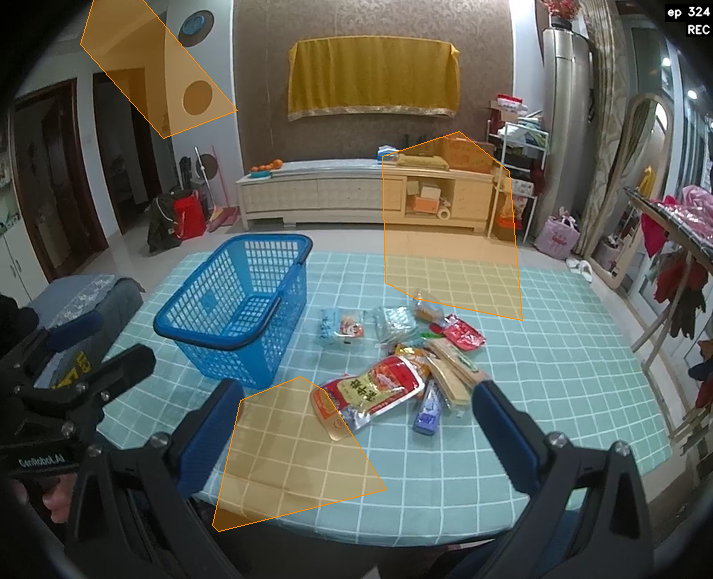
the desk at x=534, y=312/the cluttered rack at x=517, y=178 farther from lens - The cluttered rack
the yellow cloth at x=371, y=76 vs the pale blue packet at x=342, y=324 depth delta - 0.9 metres
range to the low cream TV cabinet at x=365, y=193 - 1.6 metres
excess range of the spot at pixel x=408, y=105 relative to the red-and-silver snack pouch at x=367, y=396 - 1.1 metres
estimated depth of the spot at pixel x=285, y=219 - 1.8 metres
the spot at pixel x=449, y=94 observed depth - 1.3 metres
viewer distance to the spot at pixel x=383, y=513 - 0.2 metres
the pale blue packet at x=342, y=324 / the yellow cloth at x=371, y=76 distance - 1.7 metres
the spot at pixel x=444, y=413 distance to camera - 0.3 metres
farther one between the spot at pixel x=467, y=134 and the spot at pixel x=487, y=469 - The spot at pixel x=467, y=134
